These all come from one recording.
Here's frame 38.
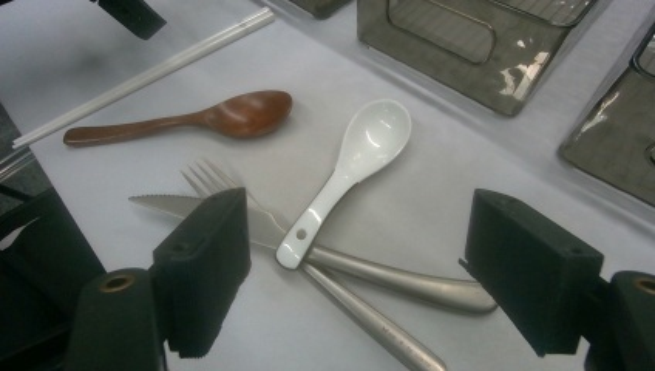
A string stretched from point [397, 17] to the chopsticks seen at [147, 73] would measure 22.0 centimeters.
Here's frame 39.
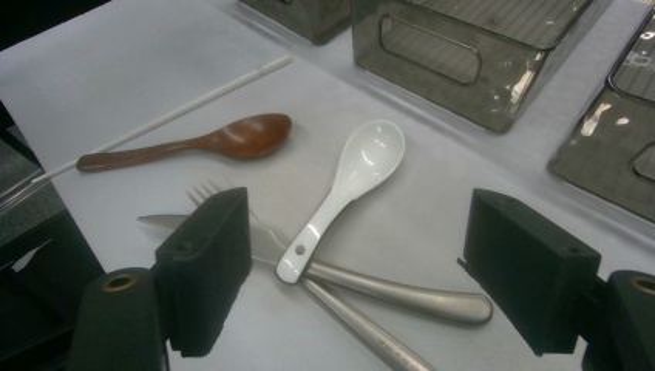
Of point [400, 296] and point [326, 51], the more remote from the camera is point [326, 51].
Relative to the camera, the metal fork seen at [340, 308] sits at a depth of 19.6 centimeters.
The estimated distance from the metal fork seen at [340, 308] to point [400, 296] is 3.6 centimeters.
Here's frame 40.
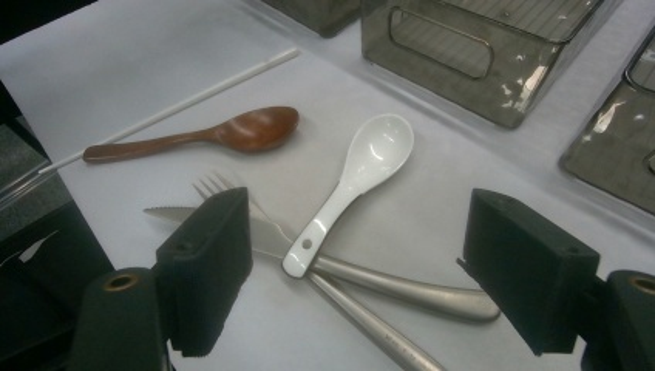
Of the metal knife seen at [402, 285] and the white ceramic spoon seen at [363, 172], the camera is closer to the metal knife.
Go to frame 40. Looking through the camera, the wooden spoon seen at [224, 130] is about 26.1 centimeters away.
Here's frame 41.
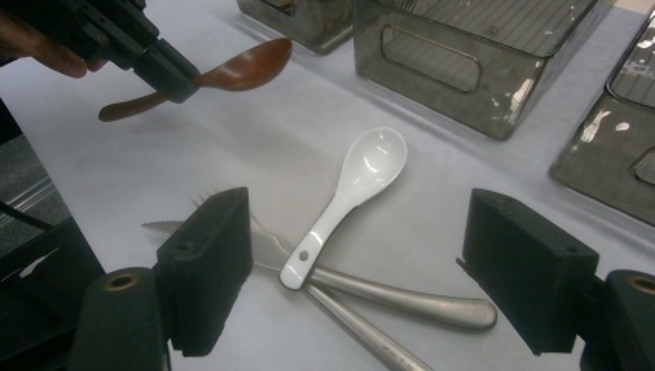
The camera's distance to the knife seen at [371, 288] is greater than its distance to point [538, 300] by 12.3 centimeters.
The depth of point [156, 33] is 24.5 centimeters.
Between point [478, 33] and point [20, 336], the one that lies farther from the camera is point [478, 33].
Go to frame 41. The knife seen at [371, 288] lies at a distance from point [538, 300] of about 13.0 centimeters.
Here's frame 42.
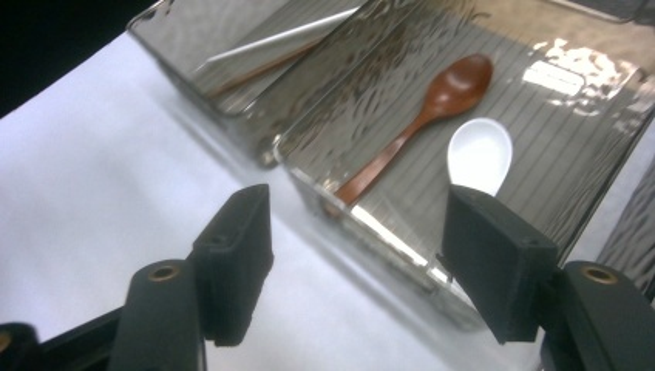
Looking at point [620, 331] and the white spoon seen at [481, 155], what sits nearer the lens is point [620, 331].
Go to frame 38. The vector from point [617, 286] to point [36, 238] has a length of 38.2 centimeters.
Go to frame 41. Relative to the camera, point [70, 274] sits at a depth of 28.9 centimeters.
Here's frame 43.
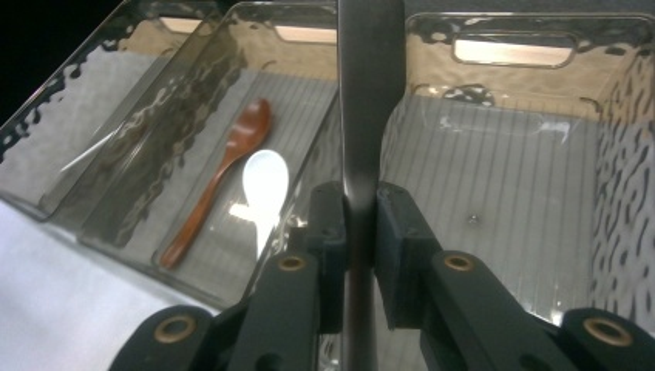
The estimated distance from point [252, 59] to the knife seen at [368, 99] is 34.3 centimeters.
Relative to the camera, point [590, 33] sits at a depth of 23.0 centimeters.
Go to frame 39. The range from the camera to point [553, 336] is 7.1 centimeters.
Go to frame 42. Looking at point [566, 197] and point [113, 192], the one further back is point [113, 192].
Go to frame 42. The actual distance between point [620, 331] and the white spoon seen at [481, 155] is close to 20.2 centimeters.
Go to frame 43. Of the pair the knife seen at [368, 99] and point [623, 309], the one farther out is point [623, 309].
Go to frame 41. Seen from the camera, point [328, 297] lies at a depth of 20.1 centimeters.
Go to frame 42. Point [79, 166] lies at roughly 32.0 centimeters from the camera.
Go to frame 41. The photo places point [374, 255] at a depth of 21.9 centimeters.
